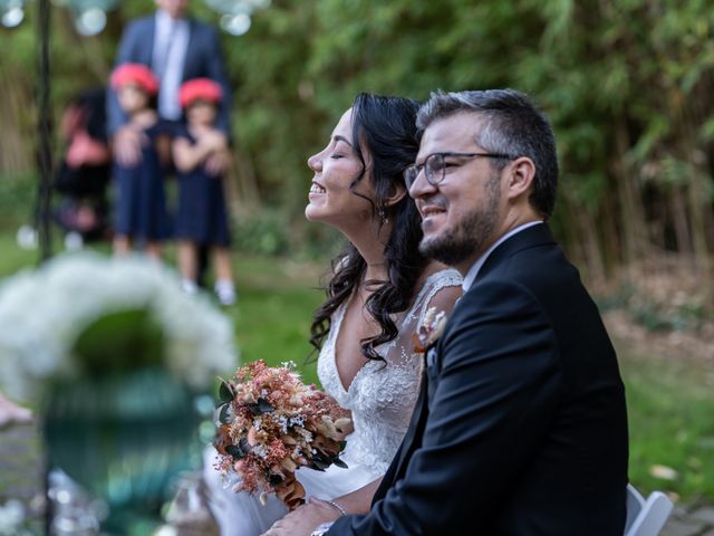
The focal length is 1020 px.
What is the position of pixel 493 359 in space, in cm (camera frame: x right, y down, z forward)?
(22, 14, 161)

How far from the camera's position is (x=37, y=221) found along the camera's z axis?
1.49 m

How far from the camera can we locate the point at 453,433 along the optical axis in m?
1.63

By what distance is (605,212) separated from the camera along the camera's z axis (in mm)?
7469

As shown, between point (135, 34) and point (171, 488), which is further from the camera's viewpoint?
point (135, 34)

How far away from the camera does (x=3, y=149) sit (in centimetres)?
1540

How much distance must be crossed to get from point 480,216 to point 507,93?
0.80 ft

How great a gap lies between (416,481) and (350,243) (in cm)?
118

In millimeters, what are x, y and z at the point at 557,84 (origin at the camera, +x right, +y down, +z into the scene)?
(1340, -1228, 6836)

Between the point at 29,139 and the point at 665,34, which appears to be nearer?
the point at 665,34

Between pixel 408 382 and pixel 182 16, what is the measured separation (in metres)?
5.07

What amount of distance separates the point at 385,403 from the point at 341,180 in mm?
546

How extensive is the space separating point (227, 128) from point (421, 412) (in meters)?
5.14

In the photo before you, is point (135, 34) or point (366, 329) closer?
point (366, 329)

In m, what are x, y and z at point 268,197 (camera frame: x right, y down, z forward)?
(-1.06, -0.84, 12.18)

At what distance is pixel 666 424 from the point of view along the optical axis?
4656 millimetres

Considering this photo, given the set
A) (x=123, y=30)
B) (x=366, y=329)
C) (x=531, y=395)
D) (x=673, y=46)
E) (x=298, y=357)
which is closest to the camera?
(x=531, y=395)

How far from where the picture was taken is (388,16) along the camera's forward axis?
25.0 ft

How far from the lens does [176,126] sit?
679cm

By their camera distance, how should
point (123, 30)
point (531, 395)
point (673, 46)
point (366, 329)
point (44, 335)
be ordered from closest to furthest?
point (44, 335), point (531, 395), point (366, 329), point (673, 46), point (123, 30)

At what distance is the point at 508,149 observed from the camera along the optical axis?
5.94ft

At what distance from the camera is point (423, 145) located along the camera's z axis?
192cm

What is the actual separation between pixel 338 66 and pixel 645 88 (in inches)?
137
